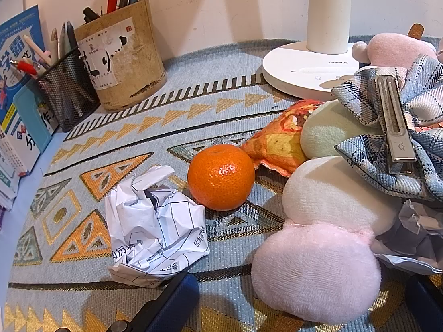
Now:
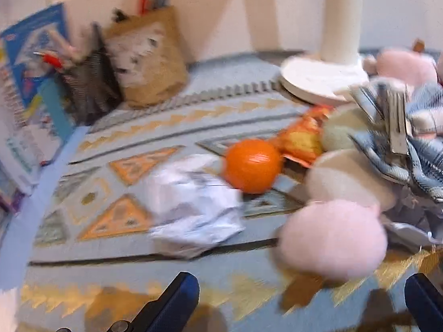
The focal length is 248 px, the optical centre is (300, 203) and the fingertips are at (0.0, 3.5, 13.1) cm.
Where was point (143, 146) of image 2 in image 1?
[114, 154]
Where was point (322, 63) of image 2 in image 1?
[308, 52]
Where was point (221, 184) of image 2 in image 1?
[186, 200]
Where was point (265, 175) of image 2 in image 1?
[234, 188]
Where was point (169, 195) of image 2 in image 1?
[123, 217]
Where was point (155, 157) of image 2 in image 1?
[125, 167]
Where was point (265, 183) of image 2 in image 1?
[236, 198]
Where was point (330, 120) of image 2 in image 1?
[314, 118]
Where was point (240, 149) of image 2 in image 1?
[208, 159]
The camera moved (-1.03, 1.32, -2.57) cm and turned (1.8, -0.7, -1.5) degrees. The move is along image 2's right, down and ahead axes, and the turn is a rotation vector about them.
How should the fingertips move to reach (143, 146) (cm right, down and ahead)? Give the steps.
In image 1: (114, 154)
Lens distortion: too large to triangulate
Estimated depth ≈ 20.3 cm
Right of the camera ≈ -15.5 cm
Down from the camera ≈ -5.6 cm
Offset = (right, down, depth) - fingertips = (-15.5, -5.6, 20.3) - (0.0, 3.5, 13.1) = (-15.5, -9.1, 7.2) cm
Is that point where the fingertips would close? no
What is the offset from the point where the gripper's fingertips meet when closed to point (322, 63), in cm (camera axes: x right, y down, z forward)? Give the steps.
In image 1: (308, 52)
Lens distortion: too large to triangulate
Estimated depth ≈ 27.4 cm
Right of the camera ≈ 2.7 cm
Down from the camera ≈ -17.6 cm
Offset = (right, down, depth) - fingertips = (2.7, -17.6, 27.4) - (0.0, 3.5, 13.1) = (2.7, -21.1, 14.3) cm
Is that point where the fingertips would close? no
